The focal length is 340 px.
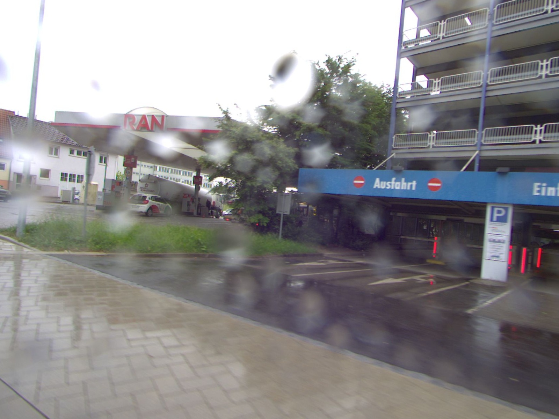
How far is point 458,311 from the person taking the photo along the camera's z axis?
6.96 meters

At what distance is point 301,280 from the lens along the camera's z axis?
8.30 m

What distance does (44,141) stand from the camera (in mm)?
43158

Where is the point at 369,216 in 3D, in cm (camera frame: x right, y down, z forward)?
(689, 54, 2628)

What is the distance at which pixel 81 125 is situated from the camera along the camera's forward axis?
1979 cm

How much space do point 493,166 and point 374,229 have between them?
9.14 m

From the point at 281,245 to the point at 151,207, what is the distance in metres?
13.1

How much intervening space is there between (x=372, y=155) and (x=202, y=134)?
43.7 feet

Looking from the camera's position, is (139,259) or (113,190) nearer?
(139,259)

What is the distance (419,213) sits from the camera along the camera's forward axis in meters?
20.3

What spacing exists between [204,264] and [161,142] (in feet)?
49.1

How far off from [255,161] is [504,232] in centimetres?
905

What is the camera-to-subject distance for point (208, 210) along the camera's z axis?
1456 inches

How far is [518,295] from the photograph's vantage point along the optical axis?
9.96m

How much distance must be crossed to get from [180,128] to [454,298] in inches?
604

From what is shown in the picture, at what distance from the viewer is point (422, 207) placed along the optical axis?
19.8 m

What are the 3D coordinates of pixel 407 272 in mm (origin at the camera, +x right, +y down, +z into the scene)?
(4612, 2176, 12287)

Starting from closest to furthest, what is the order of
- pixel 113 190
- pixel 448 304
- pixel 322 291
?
pixel 448 304 < pixel 322 291 < pixel 113 190

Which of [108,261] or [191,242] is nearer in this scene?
[108,261]

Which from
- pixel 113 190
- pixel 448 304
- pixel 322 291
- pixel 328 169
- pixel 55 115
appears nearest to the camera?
pixel 448 304

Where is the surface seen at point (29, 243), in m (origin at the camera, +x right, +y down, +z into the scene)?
(-5.90, 0.78, 8.18)

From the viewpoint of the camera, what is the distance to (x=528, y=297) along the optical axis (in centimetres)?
973

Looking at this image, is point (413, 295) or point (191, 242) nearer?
point (413, 295)
